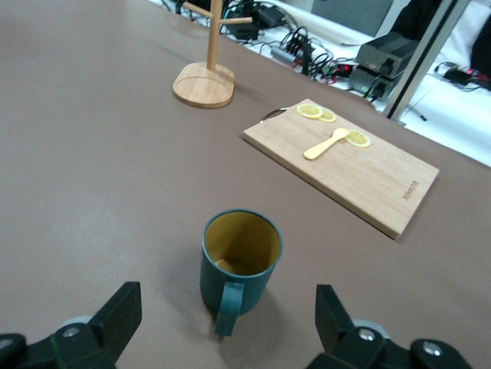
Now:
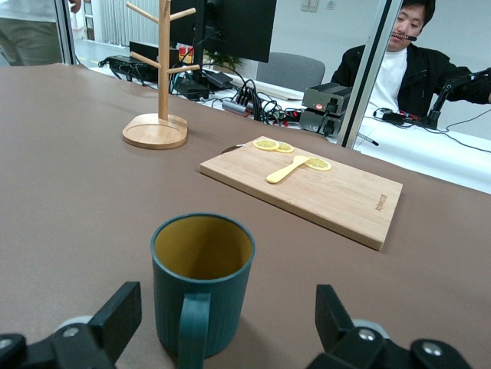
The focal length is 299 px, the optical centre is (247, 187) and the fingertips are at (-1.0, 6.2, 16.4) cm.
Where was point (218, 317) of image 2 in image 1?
[247, 296]
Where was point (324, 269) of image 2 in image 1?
[341, 254]
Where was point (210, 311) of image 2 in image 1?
[243, 295]
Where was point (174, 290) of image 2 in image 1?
[217, 275]
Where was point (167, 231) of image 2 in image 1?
[213, 223]
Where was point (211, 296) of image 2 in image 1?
[244, 285]
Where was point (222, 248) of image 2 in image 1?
[255, 237]
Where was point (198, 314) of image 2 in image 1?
[234, 299]
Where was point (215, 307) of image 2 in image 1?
[246, 291]
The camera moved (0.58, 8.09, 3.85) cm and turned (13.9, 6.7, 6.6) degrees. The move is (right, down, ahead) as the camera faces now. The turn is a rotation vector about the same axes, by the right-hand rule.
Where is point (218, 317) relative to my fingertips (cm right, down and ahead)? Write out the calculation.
Same point in image 1: (247, 296)
Lens distortion: small
Corrected for the turn = (247, 296) rotated by (-13.9, -6.7, -6.6) degrees = (228, 390)
Parallax in y = 390 - 317 = 73 px
Pixels from centre = 390 - 187 = 203 px
Depth = (focal length × move down - pixels from centre × move ahead) / parallax = (299 × 8.09 - 203 × 3.85) / 73 = (2418.91 - 781.55) / 73 = 1637.36 / 73 = 22.4 cm
Right of the camera = (x - centre x) × depth / focal length = (218 - 247) × 22.4 / 299 = -2.2 cm
Down from the camera = (y - centre y) × depth / focal length = (317 - 187) × 22.4 / 299 = 9.7 cm
From the fingertips = (right, down, depth) - fingertips = (-2.2, 9.7, 22.4) - (-1.0, 6.2, 16.4) = (-1.2, 3.5, 6.0) cm
If I closed now, would that point be between the fingertips? no
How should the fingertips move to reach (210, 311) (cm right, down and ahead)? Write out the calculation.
Same point in image 1: (243, 295)
Lens distortion: small
Corrected for the turn = (243, 295) rotated by (-13.9, -6.7, -6.6) degrees = (224, 390)
Parallax in y = 390 - 311 = 79 px
Pixels from centre = 390 - 187 = 203 px
Depth = (focal length × move down - pixels from centre × move ahead) / parallax = (299 × 8.09 - 203 × 3.85) / 79 = (2418.91 - 781.55) / 79 = 1637.36 / 79 = 20.7 cm
Right of the camera = (x - centre x) × depth / focal length = (210 - 247) × 20.7 / 299 = -2.6 cm
Down from the camera = (y - centre y) × depth / focal length = (311 - 187) × 20.7 / 299 = 8.6 cm
From the fingertips = (right, down, depth) - fingertips = (-2.6, 8.6, 20.7) - (-1.0, 6.2, 16.4) = (-1.6, 2.4, 4.3) cm
If I closed now, would that point be between the fingertips? no
